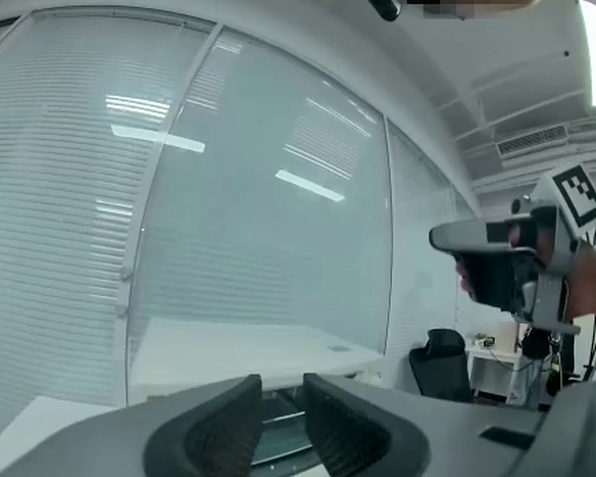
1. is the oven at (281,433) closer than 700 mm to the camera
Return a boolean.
true
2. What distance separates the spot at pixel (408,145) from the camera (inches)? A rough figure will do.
approximately 55 in
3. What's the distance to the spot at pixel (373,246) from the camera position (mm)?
approximately 952 mm
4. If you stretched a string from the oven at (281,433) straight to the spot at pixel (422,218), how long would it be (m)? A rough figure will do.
approximately 1.40 m
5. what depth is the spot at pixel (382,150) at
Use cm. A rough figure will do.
approximately 117 cm
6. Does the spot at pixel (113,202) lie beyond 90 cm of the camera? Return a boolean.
false
